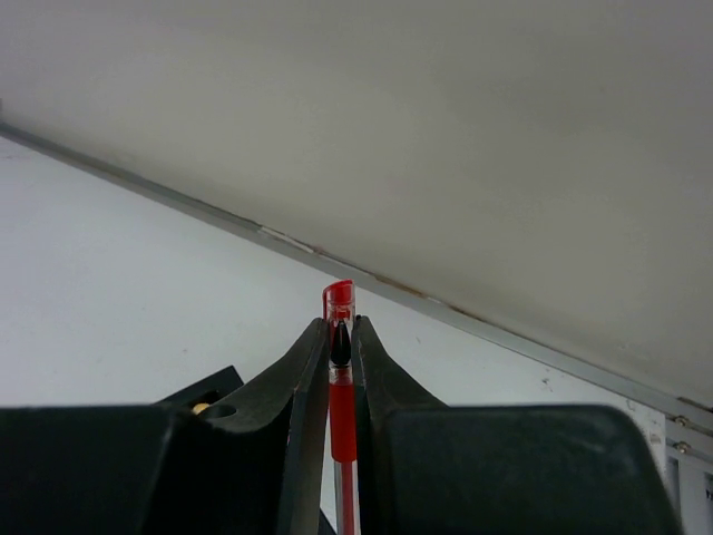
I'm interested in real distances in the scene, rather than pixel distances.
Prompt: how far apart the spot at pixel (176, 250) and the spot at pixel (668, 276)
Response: about 51.0 cm

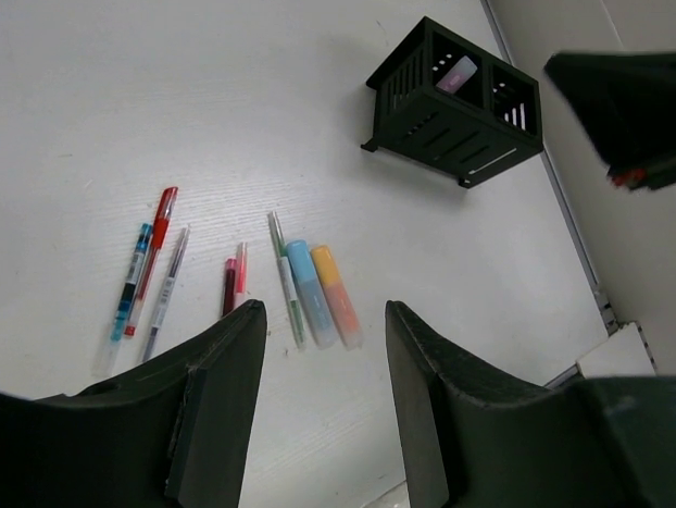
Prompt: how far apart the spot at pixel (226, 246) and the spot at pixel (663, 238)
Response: about 68.2 cm

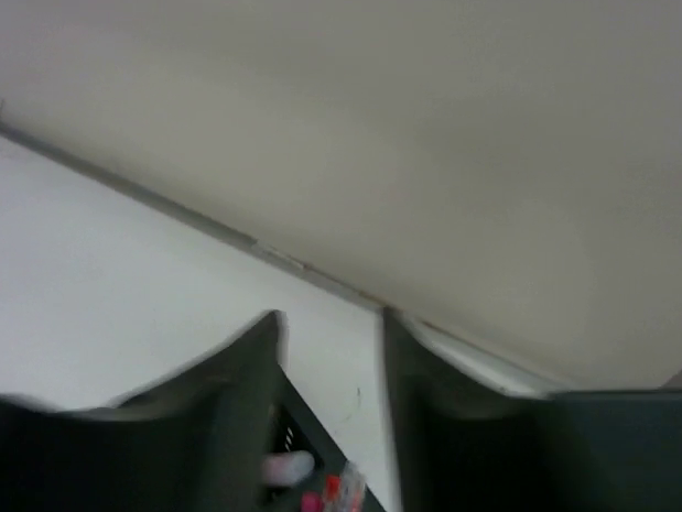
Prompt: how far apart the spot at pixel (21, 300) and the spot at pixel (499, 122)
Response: about 54.1 cm

